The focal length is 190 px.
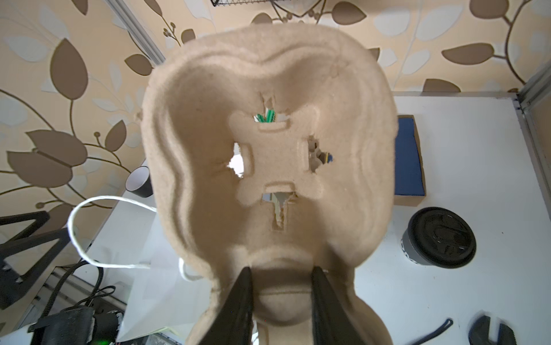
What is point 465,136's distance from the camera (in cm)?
48.6

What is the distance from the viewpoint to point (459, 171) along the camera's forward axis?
45.1cm

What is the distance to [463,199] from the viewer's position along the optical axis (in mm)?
422

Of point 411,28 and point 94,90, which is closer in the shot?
point 411,28

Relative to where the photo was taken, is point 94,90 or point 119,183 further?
point 119,183

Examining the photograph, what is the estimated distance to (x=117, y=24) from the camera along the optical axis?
0.65 metres

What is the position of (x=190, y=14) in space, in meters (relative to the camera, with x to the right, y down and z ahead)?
(-0.290, -0.449, 0.604)

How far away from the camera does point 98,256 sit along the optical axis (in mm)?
572

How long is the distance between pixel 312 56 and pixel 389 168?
52mm

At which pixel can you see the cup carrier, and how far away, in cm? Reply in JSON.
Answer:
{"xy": [268, 89], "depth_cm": 8.5}

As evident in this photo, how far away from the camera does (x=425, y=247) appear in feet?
0.99

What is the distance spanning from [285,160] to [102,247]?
763 millimetres

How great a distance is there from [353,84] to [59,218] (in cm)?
87.7

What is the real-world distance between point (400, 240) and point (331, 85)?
0.44m

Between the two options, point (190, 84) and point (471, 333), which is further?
point (471, 333)

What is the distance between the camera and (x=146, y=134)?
0.08 meters

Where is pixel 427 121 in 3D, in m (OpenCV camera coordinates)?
(0.397, -0.118, 0.530)

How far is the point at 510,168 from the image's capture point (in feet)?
1.41

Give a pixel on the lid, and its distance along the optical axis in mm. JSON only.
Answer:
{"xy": [441, 236], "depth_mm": 302}
